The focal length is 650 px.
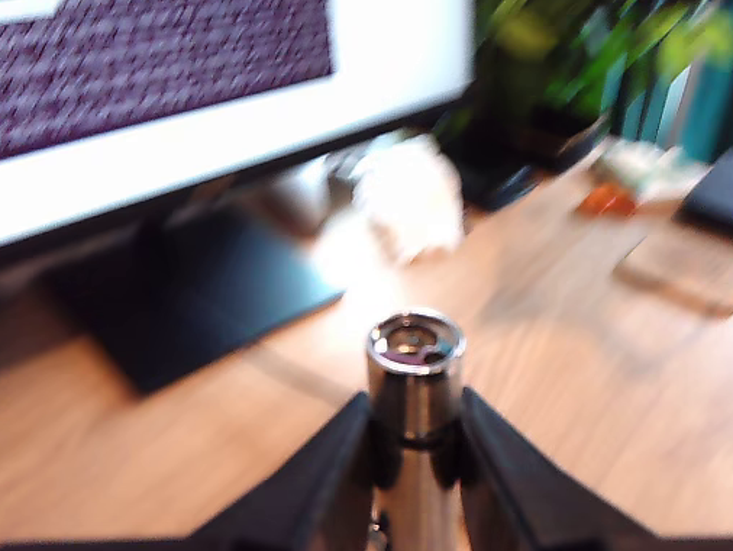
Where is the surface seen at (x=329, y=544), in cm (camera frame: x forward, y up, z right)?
(9.1, -3.7, -0.5)

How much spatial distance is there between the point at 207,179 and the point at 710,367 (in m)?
0.37

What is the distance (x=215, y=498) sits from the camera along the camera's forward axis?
1.235 ft

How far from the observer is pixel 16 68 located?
344mm

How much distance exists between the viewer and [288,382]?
0.44 m

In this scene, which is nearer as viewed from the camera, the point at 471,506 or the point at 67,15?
the point at 471,506

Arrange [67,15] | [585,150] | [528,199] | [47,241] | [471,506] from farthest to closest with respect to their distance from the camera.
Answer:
[585,150]
[528,199]
[47,241]
[67,15]
[471,506]

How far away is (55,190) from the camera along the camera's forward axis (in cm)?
38.0

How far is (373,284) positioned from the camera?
1.719 feet

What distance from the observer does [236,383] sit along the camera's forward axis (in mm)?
444

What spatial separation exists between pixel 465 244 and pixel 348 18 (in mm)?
212

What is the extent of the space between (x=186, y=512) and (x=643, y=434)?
10.97 inches

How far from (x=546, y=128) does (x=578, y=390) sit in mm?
382

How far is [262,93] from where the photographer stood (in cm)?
44.0

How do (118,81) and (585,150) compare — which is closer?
(118,81)

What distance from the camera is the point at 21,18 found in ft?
1.10

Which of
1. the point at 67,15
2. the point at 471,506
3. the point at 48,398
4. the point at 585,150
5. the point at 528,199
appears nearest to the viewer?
the point at 471,506

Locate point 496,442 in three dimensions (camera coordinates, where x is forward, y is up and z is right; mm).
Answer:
(104, -27, 21)

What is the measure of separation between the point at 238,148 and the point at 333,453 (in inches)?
14.48

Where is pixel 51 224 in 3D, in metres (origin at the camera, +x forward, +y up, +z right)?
(0.386, 0.030, -0.180)

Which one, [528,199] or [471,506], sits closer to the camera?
[471,506]

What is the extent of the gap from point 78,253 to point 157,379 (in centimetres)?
16.8

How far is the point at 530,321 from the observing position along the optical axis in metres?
0.49
